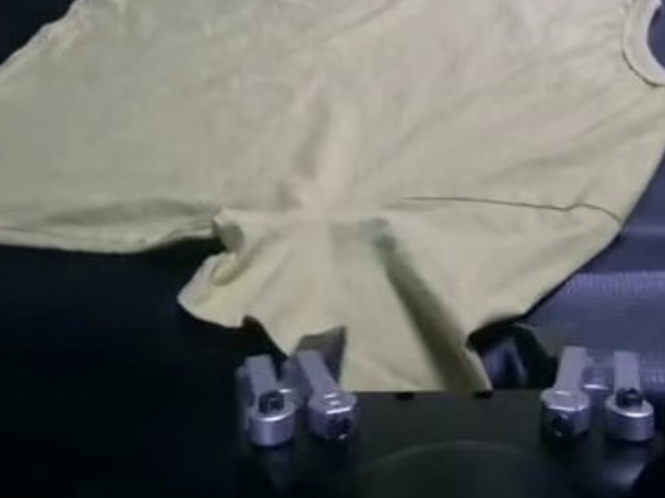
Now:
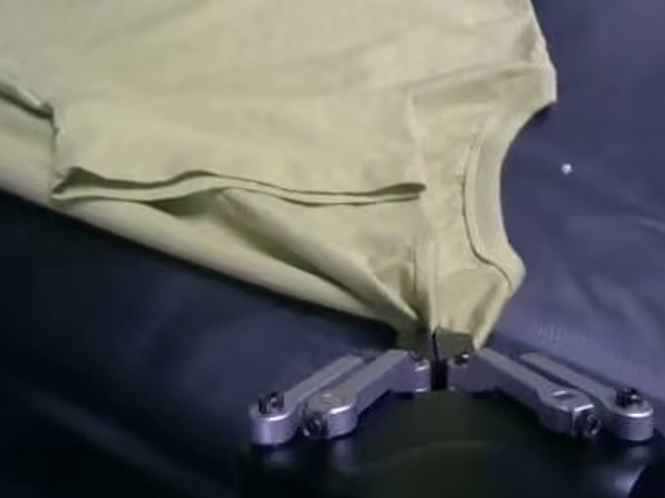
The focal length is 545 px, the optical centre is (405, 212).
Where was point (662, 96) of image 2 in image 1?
out of view
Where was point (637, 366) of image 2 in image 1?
out of view
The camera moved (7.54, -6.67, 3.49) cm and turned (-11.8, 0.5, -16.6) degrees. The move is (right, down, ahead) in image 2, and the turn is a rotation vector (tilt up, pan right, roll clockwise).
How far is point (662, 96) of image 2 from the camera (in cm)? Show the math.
In image 1: out of view, so can't triangulate
Estimated depth ~ 33.9 cm
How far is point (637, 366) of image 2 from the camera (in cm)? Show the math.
In image 1: out of view, so can't triangulate
Estimated depth ~ 24.4 cm
